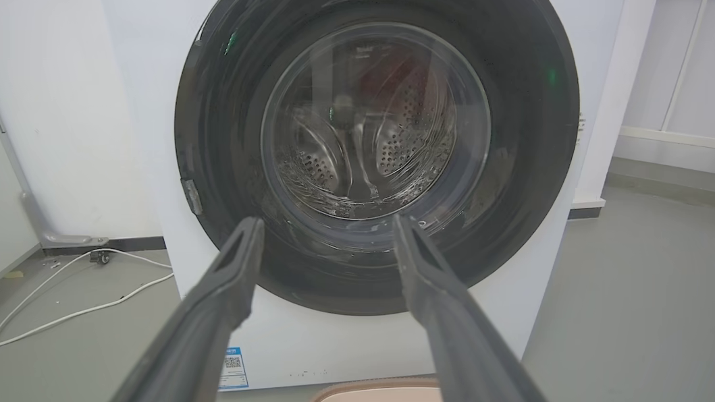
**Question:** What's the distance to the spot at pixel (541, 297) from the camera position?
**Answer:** From the lens, the spot at pixel (541, 297) is about 59.0 centimetres away.

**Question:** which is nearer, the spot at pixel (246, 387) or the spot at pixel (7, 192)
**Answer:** Looking at the spot at pixel (246, 387) and the spot at pixel (7, 192), what sits nearer the lens is the spot at pixel (246, 387).

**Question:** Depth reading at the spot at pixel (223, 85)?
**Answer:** In this image, the depth of the spot at pixel (223, 85) is roughly 36.0 centimetres.

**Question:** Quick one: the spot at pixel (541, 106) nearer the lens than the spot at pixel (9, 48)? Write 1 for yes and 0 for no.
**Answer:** 1

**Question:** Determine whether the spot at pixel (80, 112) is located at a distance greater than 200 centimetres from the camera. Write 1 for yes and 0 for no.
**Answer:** 0

